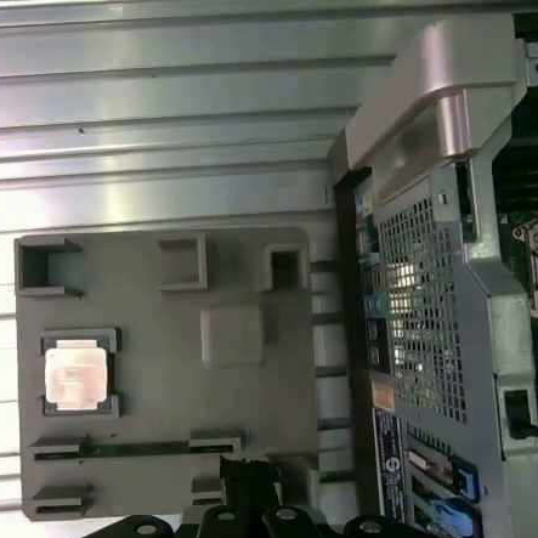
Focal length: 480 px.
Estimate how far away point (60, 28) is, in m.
0.367
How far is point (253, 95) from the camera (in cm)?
36.8
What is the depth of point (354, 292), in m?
0.347
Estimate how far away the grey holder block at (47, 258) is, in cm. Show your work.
True span ≈ 4.0 cm
Endpoints: (47, 236), (49, 296)
Span in the image = √((49 − 47)² + (296 − 236)²) = 60 px
Depth = focal length × true span / span in the image = 480 × 4.0 / 60 = 32.0 cm
